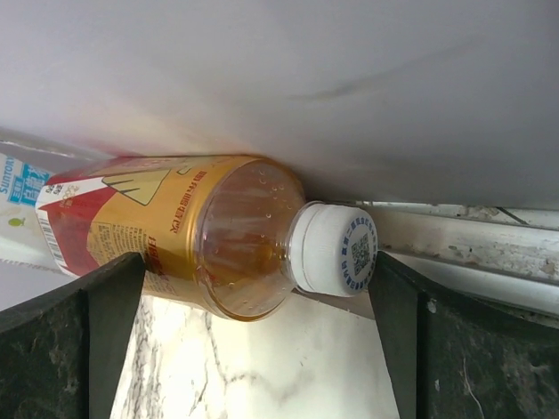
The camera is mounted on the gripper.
(1) In pixel coordinates, is x of the white cap at pixel (334, 237) minus x of the yellow-orange bottle at pixel (221, 223) negative or positive?
Solution: Positive
(2) When the yellow-orange bottle at pixel (221, 223) and the white cap at pixel (334, 237) are slid together sideways, which edge of the yellow-orange bottle at pixel (221, 223) makes contact, right or left?
Solution: Right
